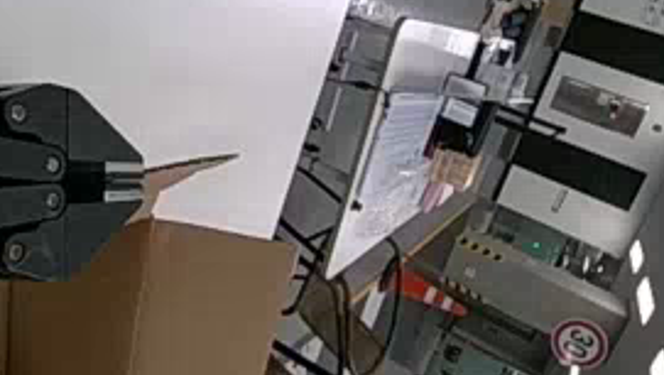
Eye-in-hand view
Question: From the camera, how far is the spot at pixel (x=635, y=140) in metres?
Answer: 9.04

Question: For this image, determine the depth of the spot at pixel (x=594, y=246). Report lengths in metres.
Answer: 9.66

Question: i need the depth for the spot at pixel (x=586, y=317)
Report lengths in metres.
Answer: 7.45

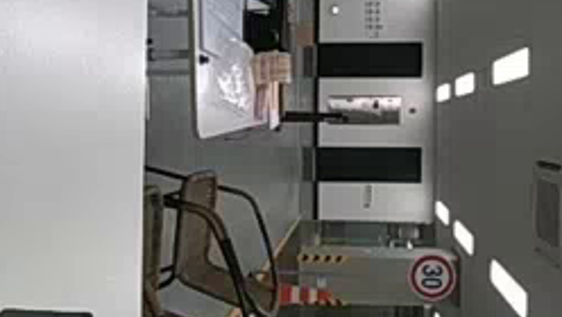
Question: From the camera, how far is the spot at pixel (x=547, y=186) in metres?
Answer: 4.00

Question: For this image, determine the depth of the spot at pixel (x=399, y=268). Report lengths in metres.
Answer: 7.95

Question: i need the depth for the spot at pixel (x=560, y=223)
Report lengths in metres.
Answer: 3.74

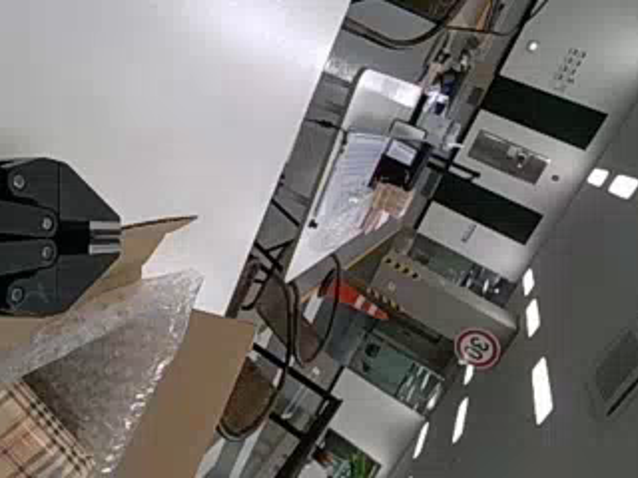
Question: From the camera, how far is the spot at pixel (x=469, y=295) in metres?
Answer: 8.18

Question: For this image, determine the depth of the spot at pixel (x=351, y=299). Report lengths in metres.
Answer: 4.90

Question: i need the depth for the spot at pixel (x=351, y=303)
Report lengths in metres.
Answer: 4.90

